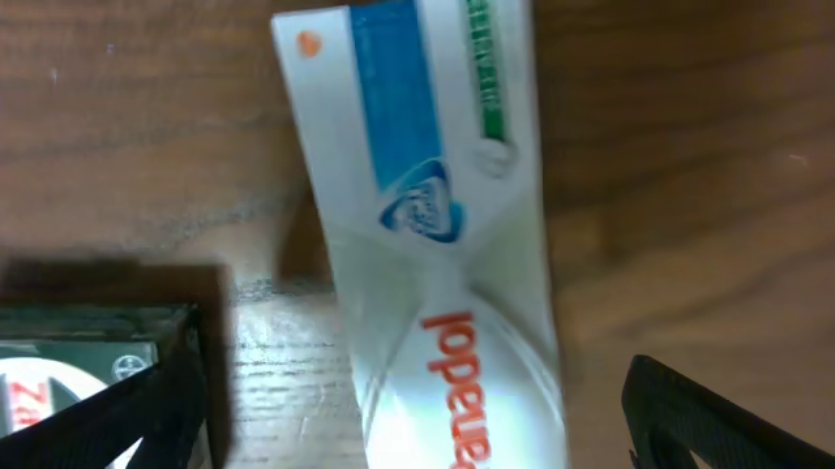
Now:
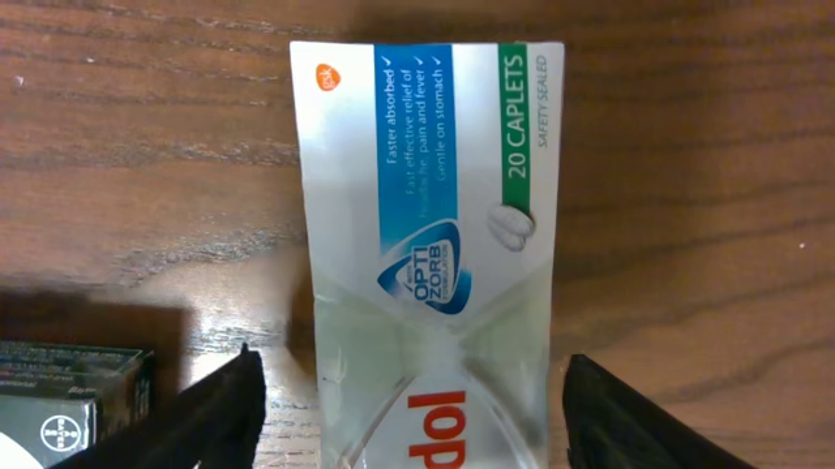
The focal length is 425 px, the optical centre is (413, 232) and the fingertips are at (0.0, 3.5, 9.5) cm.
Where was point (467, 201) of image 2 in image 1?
[450, 139]
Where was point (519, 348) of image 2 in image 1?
[517, 267]
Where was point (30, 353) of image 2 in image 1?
[95, 311]
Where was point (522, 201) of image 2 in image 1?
[500, 132]
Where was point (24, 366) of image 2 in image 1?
[91, 321]
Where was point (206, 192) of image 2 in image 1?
[223, 159]
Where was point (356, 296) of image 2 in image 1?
[363, 236]
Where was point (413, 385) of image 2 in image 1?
[423, 310]
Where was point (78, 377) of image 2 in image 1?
[138, 326]
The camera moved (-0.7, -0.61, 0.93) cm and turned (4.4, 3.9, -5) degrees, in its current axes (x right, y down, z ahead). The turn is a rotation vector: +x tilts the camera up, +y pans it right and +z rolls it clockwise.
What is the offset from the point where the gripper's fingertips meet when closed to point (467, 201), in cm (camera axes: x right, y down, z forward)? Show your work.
Same point in image 1: (450, 139)
Lens distortion: small
With the camera's turn undone = (450, 139) rotated by (-4.4, -3.9, 5) degrees = (427, 175)
Parallax in x = 427 - 467 = -40 px
Pixels from centre = 427 - 413 = 14 px
Depth = (focal length * move right - pixels from centre * move ahead) / parallax = (425 * (-0.7) - 14 * 0.93) / (-40) = (-297.5 - 13.02) / (-40) = -310.52 / (-40) = 7.8 cm
Right of the camera = (x - centre x) * depth / focal length = (467 - 413) * 7.8 / 425 = 1.0 cm
Down from the camera = (y - centre y) * depth / focal length = (201 - 232) * 7.8 / 425 = -0.6 cm
Offset = (right, down, depth) - fingertips = (1.0, -0.6, 7.8) - (0.0, 3.5, 9.5) = (1.0, -4.1, -1.7) cm
Would closing now pinch that exact spot? no
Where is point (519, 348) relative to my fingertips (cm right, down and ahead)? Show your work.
Same point in image 1: (517, 267)
Lens distortion: small
With the camera's turn undone = (517, 267) rotated by (-4.4, -3.9, 5) degrees = (483, 307)
Parallax in y = 307 - 348 = -41 px
Pixels from centre = 307 - 232 = 75 px
Depth = (focal length * move down - pixels from centre * move ahead) / parallax = (425 * (-0.61) - 75 * 0.93) / (-41) = (-259.25 - 69.75) / (-41) = -329 / (-41) = 8.0 cm
Right of the camera = (x - centre x) * depth / focal length = (519 - 413) * 8.0 / 425 = 2.0 cm
Down from the camera = (y - centre y) * depth / focal length = (348 - 232) * 8.0 / 425 = 2.2 cm
Offset = (right, down, depth) - fingertips = (2.0, 2.2, 8.0) - (0.0, 3.5, 9.5) = (2.0, -1.3, -1.5) cm
Would closing now pinch that exact spot? maybe
